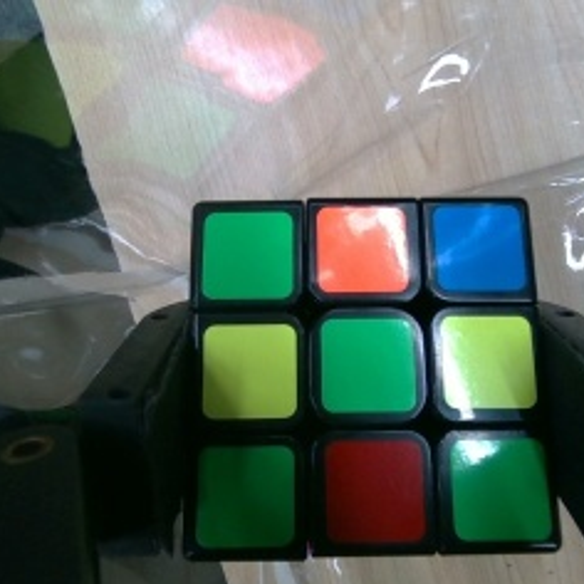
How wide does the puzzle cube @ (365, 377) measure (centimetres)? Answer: 5.5
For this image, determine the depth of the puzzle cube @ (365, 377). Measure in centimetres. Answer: 8.7
